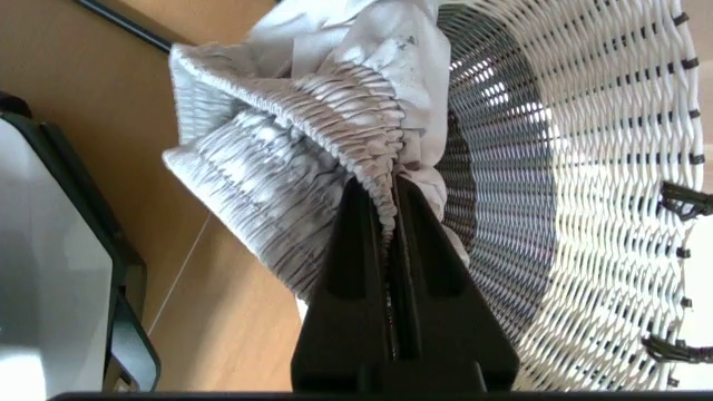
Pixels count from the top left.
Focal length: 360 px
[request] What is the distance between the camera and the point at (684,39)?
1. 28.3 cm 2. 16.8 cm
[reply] 1.
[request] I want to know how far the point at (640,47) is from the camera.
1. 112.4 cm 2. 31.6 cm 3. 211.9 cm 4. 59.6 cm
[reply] 2.
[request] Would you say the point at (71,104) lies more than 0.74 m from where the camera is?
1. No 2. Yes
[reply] 1.
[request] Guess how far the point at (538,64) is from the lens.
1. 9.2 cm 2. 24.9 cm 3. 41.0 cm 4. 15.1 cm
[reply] 3.
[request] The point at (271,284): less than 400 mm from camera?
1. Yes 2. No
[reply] 2.
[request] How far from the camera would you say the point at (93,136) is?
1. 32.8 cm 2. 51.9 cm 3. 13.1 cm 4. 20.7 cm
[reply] 2.
